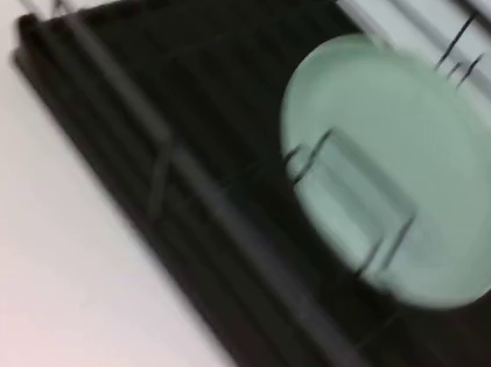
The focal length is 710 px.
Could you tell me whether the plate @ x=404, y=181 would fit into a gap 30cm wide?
yes
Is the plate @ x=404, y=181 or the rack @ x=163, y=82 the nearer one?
the plate
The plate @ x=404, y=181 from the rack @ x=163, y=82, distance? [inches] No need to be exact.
8in
